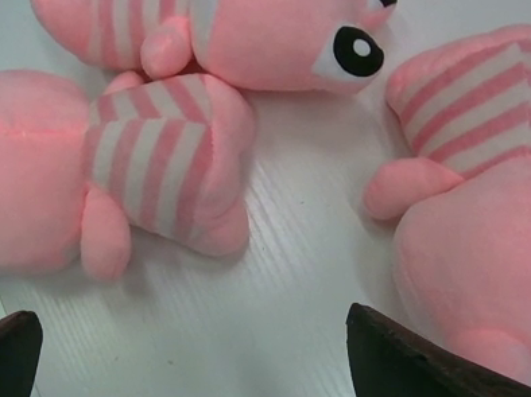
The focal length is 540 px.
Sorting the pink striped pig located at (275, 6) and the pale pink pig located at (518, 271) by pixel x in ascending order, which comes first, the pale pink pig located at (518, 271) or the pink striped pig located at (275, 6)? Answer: the pink striped pig
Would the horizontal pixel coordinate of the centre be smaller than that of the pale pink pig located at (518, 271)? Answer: yes
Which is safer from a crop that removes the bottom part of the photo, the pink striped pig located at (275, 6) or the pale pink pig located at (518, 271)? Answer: the pink striped pig
